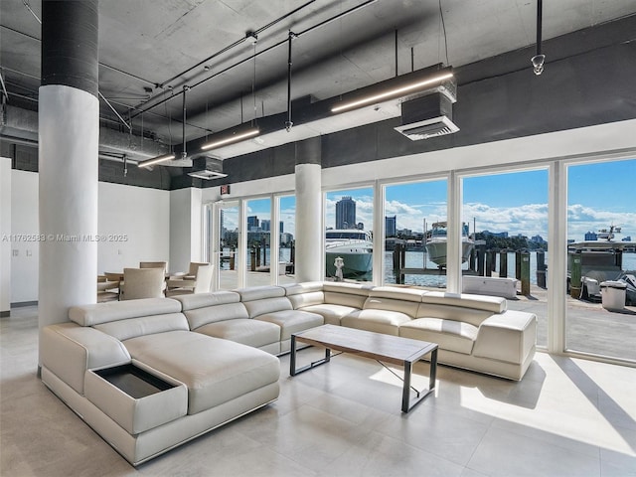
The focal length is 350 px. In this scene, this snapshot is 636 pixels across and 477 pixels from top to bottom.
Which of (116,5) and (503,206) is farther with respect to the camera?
(503,206)

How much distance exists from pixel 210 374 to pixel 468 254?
4.14m

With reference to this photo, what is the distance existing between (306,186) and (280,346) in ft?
10.6

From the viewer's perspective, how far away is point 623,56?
152 inches

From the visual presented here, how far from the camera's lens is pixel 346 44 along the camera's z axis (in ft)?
14.2

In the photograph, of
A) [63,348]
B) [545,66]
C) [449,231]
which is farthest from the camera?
[449,231]

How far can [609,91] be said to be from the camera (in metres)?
3.96

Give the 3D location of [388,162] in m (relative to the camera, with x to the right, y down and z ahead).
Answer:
(1.17, -1.27, 5.86)

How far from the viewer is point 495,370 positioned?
3643 mm

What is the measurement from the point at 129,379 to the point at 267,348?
1690 mm

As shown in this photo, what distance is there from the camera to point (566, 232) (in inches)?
175

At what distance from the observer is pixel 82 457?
225 centimetres

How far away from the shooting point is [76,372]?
2.73 metres

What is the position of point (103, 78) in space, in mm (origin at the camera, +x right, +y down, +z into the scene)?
(-3219, -2413, 5258)

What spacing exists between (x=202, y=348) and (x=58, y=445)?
109 centimetres

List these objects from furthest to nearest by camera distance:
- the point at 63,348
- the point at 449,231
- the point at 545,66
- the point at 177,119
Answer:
the point at 177,119 > the point at 449,231 > the point at 545,66 > the point at 63,348

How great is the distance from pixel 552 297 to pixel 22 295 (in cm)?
915

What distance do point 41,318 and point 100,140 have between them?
12.0 feet

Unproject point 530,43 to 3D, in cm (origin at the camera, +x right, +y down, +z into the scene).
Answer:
(258, -238, 426)

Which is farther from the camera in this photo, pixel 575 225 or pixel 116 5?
pixel 575 225

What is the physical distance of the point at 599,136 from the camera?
4.12 meters

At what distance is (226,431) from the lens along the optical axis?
2.56 m

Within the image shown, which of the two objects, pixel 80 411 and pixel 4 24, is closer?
pixel 80 411
